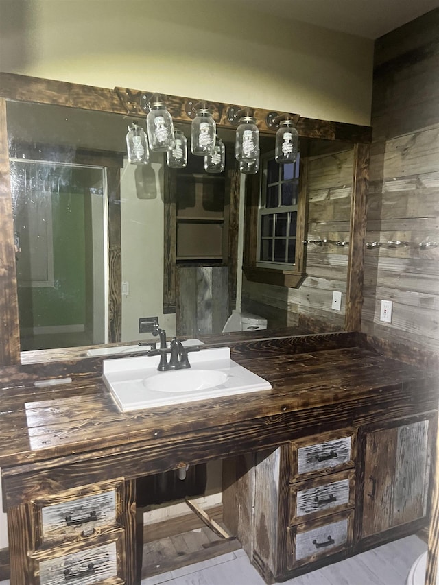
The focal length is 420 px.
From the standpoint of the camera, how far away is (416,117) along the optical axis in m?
1.93

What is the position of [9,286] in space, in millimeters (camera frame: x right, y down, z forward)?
(-776, -23, 1571)

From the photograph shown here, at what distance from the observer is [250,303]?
6.77ft

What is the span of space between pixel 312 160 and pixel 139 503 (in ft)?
6.03

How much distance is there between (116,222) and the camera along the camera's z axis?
5.77ft

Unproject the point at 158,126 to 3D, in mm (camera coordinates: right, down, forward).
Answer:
(-243, -656, 1678)

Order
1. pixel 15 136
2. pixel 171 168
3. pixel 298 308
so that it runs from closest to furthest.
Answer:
pixel 15 136
pixel 171 168
pixel 298 308

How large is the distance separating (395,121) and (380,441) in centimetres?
147

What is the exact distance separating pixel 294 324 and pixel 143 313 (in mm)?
786

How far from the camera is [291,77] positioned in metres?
1.96

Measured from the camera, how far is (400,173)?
2.03 metres

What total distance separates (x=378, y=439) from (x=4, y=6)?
215cm

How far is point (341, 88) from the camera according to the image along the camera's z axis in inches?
81.7

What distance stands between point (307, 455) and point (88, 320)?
1013 millimetres

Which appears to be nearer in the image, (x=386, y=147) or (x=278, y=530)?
(x=278, y=530)

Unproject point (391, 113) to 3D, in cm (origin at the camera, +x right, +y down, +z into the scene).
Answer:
(83, -87, 205)

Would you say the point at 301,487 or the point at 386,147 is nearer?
the point at 301,487

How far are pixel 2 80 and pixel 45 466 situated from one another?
1.29m

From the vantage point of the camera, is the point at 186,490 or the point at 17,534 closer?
the point at 17,534

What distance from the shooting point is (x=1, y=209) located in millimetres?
1526

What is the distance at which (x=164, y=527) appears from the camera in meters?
1.99

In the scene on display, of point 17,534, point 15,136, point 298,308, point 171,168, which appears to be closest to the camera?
point 17,534

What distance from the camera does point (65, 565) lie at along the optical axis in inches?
50.4
